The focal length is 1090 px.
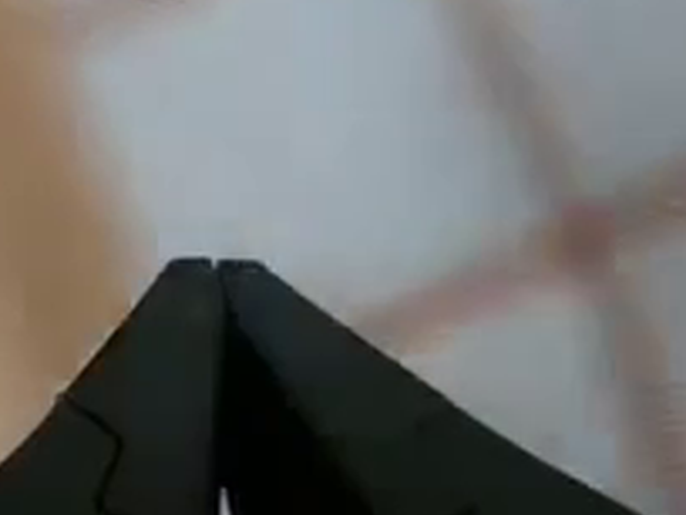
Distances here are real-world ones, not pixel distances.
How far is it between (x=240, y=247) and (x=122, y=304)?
0.081ft

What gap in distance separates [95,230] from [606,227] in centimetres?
8.0

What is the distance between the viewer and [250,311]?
93 mm

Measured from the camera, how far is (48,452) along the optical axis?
0.07 metres

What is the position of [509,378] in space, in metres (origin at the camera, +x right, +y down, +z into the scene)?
(0.021, 0.016, 0.154)

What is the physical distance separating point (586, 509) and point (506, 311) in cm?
8.8

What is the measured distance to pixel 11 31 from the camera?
181mm

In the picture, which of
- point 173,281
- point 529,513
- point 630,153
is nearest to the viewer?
point 529,513

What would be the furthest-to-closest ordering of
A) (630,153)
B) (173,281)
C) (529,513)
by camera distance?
1. (630,153)
2. (173,281)
3. (529,513)

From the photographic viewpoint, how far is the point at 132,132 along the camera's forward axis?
0.17 m

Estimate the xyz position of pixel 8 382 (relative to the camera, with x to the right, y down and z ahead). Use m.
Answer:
(-0.059, 0.022, 0.190)

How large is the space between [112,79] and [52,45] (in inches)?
0.56

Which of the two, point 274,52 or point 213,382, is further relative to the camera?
point 274,52

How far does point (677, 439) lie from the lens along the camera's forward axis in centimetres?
14.7

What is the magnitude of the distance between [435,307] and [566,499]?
9.0 centimetres

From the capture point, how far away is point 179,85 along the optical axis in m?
0.17

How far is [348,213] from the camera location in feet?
0.53

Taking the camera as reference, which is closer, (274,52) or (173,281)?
(173,281)

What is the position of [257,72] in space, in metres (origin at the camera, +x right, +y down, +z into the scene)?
(-0.013, -0.028, 0.163)

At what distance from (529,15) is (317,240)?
1.71 inches

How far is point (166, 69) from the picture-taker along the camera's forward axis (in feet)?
0.56

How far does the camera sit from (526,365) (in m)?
0.15
